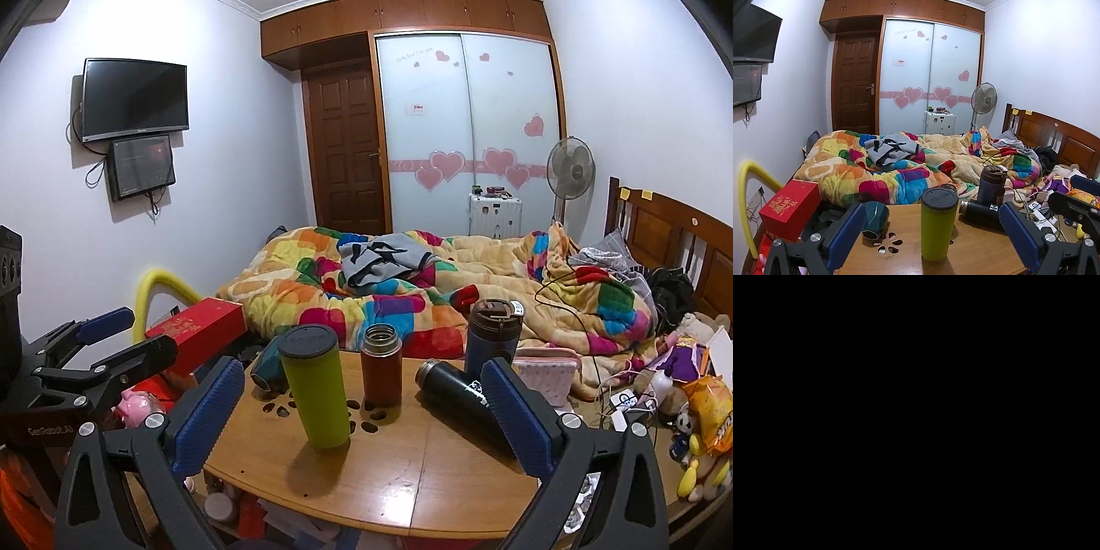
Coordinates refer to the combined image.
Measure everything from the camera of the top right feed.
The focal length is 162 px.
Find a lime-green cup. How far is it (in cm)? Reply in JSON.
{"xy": [937, 224], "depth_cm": 26.1}
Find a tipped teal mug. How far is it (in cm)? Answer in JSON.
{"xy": [875, 219], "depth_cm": 36.2}
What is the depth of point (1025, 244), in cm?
7.6
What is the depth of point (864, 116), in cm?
264.9
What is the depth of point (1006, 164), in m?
0.96
